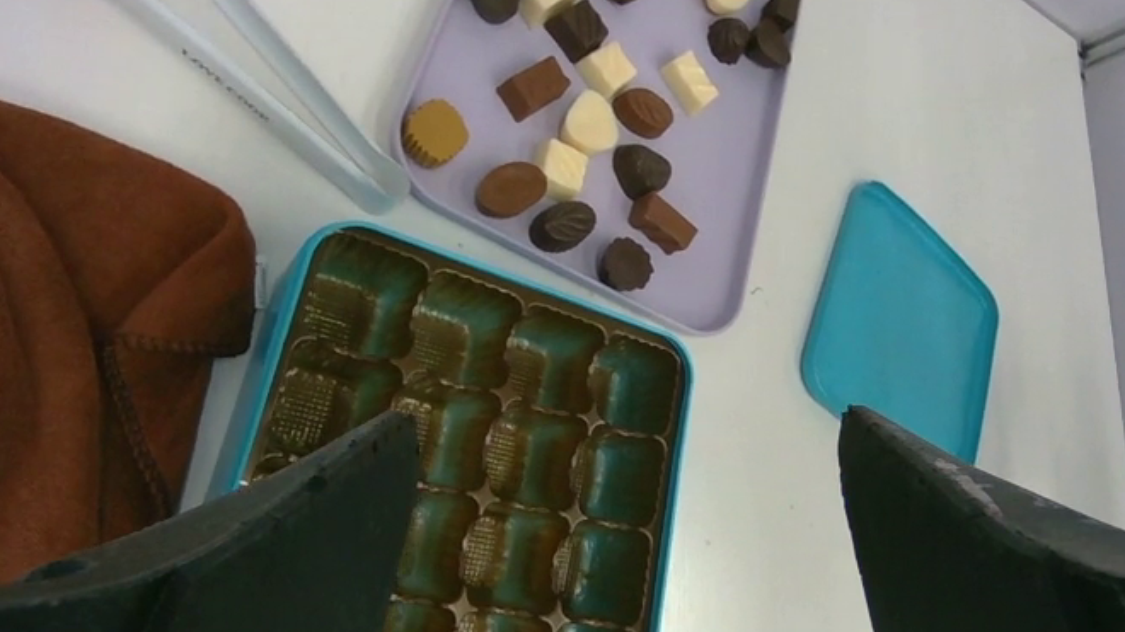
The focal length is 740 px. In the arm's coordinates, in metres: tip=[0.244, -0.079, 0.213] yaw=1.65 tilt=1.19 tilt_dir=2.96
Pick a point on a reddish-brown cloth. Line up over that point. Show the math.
Reddish-brown cloth: at (79, 251)
Going straight down, the gripper lands at: (366, 467)
Offset right in the image ≈ -0.110 m
Offset up in the image ≈ 0.076 m
Image right, in the arm's axes = (cos(yaw), sin(yaw)) = (cos(1.65), sin(1.65)) = (-0.079, 0.997)
Image up, in the arm's axes = (-sin(yaw), cos(yaw)) = (-0.997, -0.079)
Move = offset right * image right + offset up * image up = -0.110 * (-0.079, 0.997) + 0.076 * (-0.997, -0.079) = (-0.067, -0.116) m
New position = tip + move = (0.244, -0.079) + (-0.067, -0.116) = (0.177, -0.195) m
Length of the move = sqrt((-0.067)^2 + (-0.116)^2) = 0.134 m
Lined up already (within 0.02 m)? 0.134 >= 0.02, so no
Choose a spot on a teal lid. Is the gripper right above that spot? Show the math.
Teal lid: at (897, 361)
Going straight down, the gripper lands at: (366, 467)
Offset right in the image ≈ 0.370 m
Offset up in the image ≈ 0.085 m
Image right, in the arm's axes = (cos(yaw), sin(yaw)) = (cos(1.65), sin(1.65)) = (-0.079, 0.997)
Image up, in the arm's axes = (-sin(yaw), cos(yaw)) = (-0.997, -0.079)
Move = offset right * image right + offset up * image up = 0.370 * (-0.079, 0.997) + 0.085 * (-0.997, -0.079) = (-0.114, 0.362) m
New position = tip + move = (0.244, -0.079) + (-0.114, 0.362) = (0.130, 0.283) m
Length of the move = sqrt((-0.114)^2 + 0.362^2) = 0.380 m
Lined up (within 0.02 m)? 0.380 >= 0.02, so no
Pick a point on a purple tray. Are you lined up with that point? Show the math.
Purple tray: at (716, 142)
Going straight down, the gripper lands at: (366, 467)
Offset right in the image ≈ 0.199 m
Offset up in the image ≈ 0.208 m
Image right, in the arm's axes = (cos(yaw), sin(yaw)) = (cos(1.65), sin(1.65)) = (-0.079, 0.997)
Image up, in the arm's axes = (-sin(yaw), cos(yaw)) = (-0.997, -0.079)
Move = offset right * image right + offset up * image up = 0.199 * (-0.079, 0.997) + 0.208 * (-0.997, -0.079) = (-0.223, 0.182) m
New position = tip + move = (0.244, -0.079) + (-0.223, 0.182) = (0.021, 0.103) m
Length of the move = sqrt((-0.223)^2 + 0.182^2) = 0.288 m
Lined up (within 0.02 m)? 0.288 >= 0.02, so no
